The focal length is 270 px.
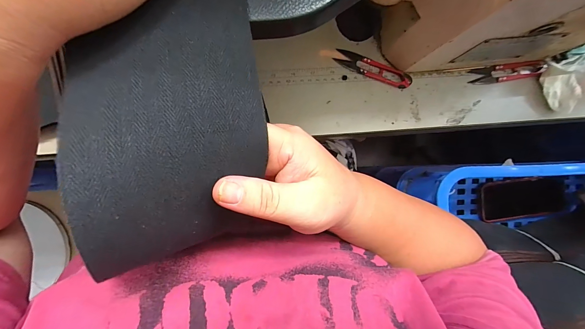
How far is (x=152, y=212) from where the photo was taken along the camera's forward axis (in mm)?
135

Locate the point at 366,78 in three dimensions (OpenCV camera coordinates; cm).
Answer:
(9.6, -11.2, 35.5)

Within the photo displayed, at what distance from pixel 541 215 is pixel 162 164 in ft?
2.34

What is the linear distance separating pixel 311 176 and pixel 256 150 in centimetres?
3.8

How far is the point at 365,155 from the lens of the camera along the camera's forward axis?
1.37 metres

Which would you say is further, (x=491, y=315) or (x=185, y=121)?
(x=491, y=315)

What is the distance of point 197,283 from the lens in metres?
0.19

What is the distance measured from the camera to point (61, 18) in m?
0.12

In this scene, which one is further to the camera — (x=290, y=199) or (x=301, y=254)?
(x=301, y=254)

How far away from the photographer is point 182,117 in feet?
0.44

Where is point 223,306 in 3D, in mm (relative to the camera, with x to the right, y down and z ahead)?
(-48, 98, 189)

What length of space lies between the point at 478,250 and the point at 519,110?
0.23 metres

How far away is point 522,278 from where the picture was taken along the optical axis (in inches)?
17.16

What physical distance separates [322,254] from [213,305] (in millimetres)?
87

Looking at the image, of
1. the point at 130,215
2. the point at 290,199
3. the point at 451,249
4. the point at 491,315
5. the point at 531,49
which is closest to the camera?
the point at 130,215

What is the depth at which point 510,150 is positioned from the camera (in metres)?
0.69

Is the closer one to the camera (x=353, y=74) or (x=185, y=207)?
(x=185, y=207)

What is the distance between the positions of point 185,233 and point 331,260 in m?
0.11

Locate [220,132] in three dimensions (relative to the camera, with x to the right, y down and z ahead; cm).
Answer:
(-3.8, -1.7, 14.4)

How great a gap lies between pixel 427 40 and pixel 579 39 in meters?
0.18

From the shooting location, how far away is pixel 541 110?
0.38 metres

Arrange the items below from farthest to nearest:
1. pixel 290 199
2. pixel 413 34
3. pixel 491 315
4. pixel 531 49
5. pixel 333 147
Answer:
pixel 333 147 > pixel 531 49 > pixel 413 34 > pixel 491 315 > pixel 290 199

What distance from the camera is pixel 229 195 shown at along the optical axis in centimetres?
14.3
